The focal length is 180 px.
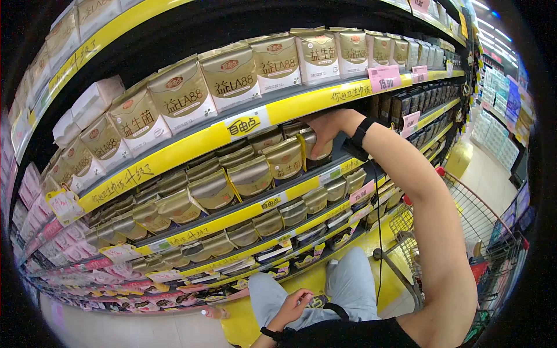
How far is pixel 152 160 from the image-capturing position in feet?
0.888

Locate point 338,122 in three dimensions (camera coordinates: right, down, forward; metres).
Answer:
(0.154, -0.097, 0.367)

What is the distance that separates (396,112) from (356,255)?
1.873 ft

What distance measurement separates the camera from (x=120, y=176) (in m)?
0.254

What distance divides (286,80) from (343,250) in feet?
3.421

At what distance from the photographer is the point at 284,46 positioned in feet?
0.892

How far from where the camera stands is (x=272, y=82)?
31.5 cm

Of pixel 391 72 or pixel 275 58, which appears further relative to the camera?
pixel 391 72

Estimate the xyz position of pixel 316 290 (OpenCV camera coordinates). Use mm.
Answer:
(295, 779, 890)

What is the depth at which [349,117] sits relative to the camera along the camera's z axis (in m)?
0.347

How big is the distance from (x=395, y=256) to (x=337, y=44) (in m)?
1.227

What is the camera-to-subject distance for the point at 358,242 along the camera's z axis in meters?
1.101

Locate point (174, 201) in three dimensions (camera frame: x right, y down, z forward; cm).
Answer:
(-20.7, 7.8, 34.7)

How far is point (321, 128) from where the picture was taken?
0.405m

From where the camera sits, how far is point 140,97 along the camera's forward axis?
0.218m

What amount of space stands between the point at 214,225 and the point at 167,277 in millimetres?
416

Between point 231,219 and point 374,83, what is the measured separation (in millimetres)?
508

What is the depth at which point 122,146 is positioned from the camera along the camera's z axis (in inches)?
9.78

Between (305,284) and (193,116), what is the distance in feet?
4.028
